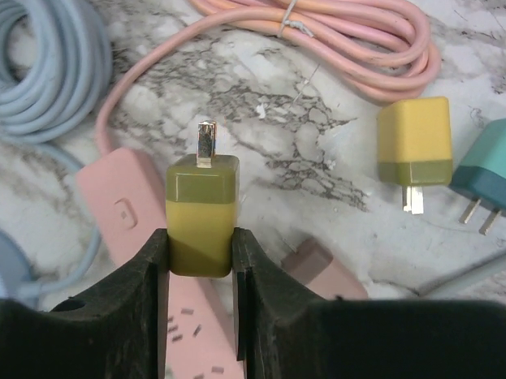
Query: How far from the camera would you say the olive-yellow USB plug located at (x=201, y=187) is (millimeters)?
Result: 130 millimeters.
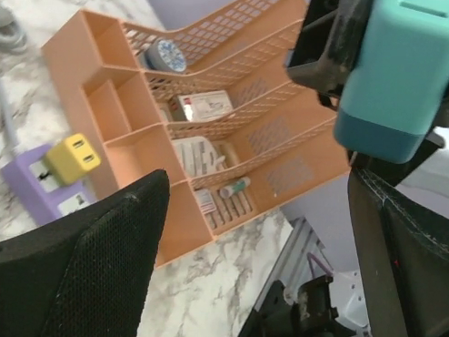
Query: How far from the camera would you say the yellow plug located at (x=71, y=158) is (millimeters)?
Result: 393 millimeters.
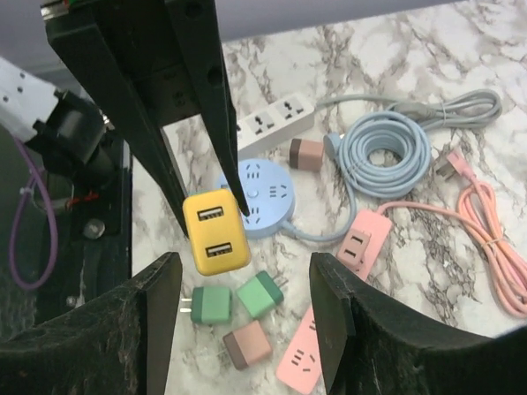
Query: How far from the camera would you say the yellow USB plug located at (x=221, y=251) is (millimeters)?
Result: 183 millimeters.
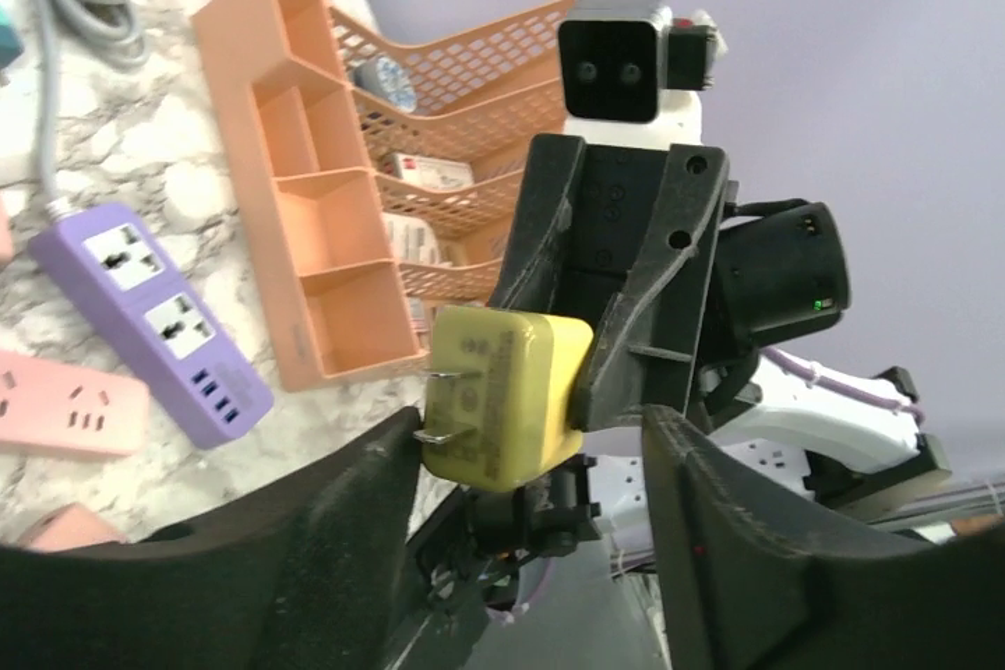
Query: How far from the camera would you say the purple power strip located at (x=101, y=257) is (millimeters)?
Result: 342 millimeters.
